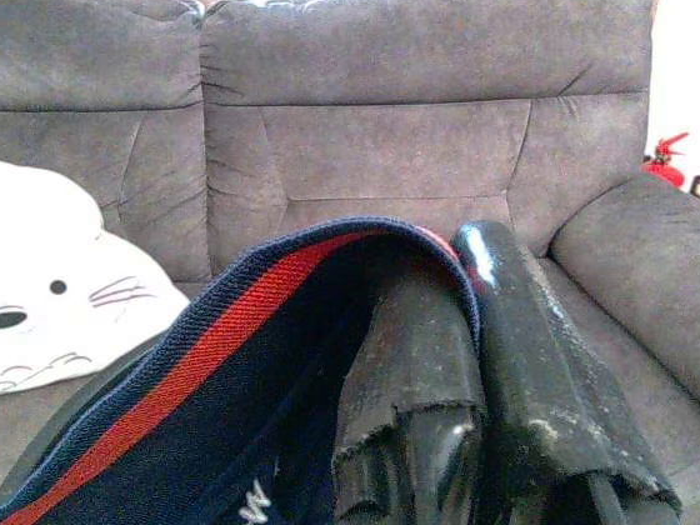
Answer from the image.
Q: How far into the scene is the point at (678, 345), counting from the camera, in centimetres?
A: Somewhere near 69.1 cm.
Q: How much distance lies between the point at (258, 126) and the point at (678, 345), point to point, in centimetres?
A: Best guess: 77.0 cm.
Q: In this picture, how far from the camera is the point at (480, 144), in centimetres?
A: Approximately 94.5 cm.
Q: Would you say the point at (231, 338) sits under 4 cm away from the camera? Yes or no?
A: No.
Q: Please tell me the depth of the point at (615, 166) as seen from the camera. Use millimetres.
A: Roughly 977 mm.
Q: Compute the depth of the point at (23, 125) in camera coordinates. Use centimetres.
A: Close to 89.8 cm.
